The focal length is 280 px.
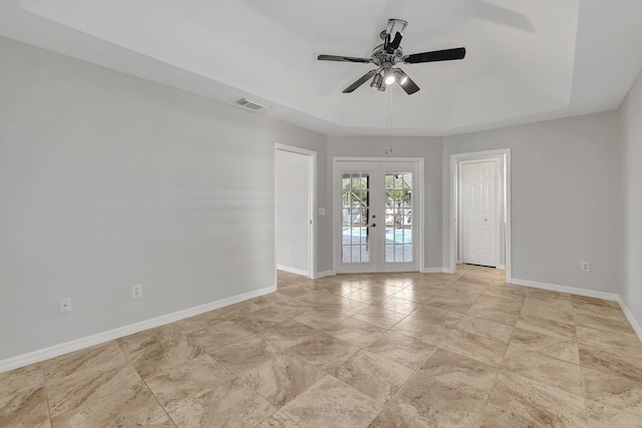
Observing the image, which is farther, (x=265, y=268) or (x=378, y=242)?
(x=378, y=242)

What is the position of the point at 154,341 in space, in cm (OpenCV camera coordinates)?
(-158, 121, 262)

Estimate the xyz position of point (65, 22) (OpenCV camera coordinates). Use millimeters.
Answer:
(-1863, -1398, 2014)

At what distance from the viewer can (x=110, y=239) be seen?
2.65 metres

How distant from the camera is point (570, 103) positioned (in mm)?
3486

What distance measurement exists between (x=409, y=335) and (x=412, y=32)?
10.4ft

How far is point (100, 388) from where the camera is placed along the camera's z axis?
194 centimetres

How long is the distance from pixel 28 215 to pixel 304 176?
3448 millimetres

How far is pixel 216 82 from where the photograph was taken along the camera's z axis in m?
2.91

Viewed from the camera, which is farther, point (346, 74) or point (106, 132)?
point (346, 74)

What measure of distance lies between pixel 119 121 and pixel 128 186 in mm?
634

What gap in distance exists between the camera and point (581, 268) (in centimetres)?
390

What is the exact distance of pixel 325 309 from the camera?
3.41 metres

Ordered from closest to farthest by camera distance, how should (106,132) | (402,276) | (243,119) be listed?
1. (106,132)
2. (243,119)
3. (402,276)

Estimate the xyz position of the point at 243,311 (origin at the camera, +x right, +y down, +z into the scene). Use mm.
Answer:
(-951, 1191, 3377)

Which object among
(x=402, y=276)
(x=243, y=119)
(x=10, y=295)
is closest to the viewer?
(x=10, y=295)

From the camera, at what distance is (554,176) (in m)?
4.09

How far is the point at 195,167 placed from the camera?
10.6 feet

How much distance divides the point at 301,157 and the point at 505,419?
4.26 m

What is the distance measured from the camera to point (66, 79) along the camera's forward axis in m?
2.42

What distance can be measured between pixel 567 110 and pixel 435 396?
4.10 m

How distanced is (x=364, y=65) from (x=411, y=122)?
4.81 ft

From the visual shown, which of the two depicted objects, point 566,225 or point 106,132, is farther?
point 566,225
